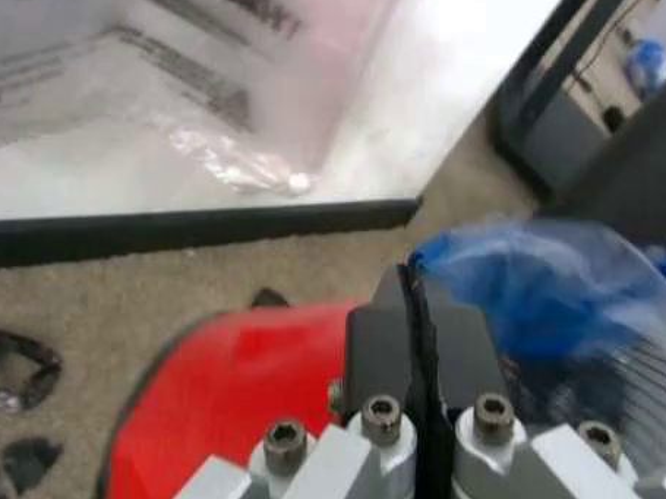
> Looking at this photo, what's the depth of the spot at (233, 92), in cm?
37.4 centimeters
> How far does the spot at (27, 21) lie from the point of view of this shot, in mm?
281 millimeters
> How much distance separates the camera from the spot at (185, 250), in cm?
57.7 centimeters
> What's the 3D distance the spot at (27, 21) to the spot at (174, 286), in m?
0.301 meters
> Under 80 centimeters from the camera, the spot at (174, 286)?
yes
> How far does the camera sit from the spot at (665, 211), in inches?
24.7 inches
